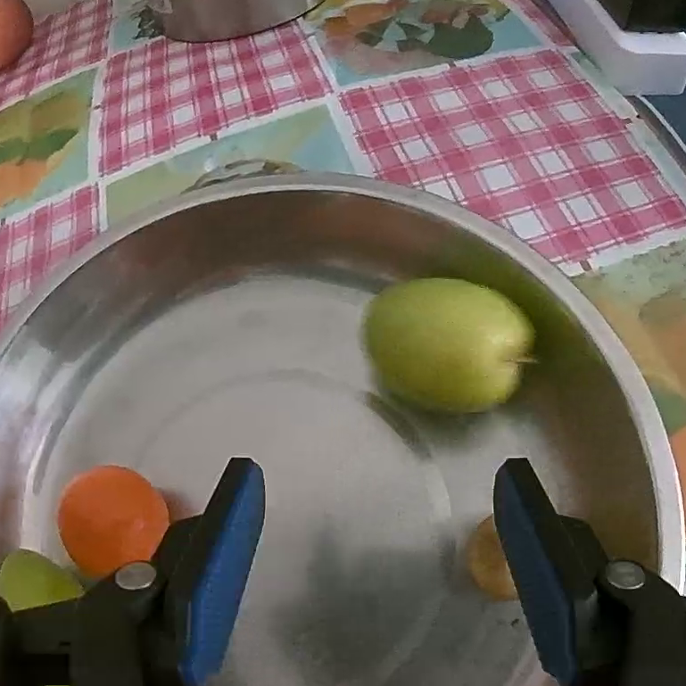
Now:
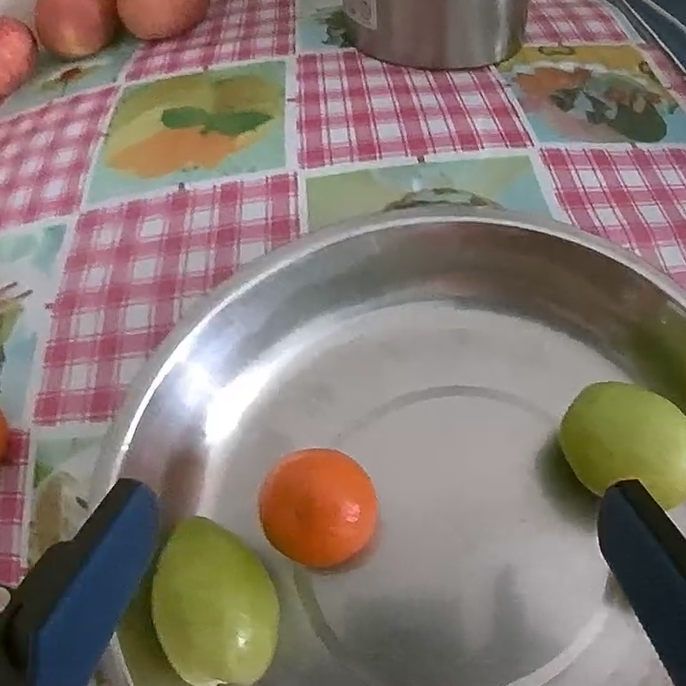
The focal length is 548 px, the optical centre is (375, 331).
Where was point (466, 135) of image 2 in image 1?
[261, 98]
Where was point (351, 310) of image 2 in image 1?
[136, 316]
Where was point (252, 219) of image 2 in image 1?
[60, 240]
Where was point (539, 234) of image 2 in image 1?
[304, 192]
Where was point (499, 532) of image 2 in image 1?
[306, 524]
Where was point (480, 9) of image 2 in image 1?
out of view
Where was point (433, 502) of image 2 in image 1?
hidden
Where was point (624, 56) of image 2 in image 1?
out of view
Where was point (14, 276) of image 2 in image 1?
out of view
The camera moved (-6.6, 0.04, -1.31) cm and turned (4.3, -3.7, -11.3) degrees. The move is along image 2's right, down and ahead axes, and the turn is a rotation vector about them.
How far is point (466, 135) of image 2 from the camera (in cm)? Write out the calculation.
Same point in image 1: (261, 98)
Lens distortion: too large to triangulate
Depth ≈ 27.3 cm
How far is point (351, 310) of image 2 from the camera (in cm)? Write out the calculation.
Same point in image 1: (136, 316)
Lens distortion: too large to triangulate
Depth ≈ 21.0 cm
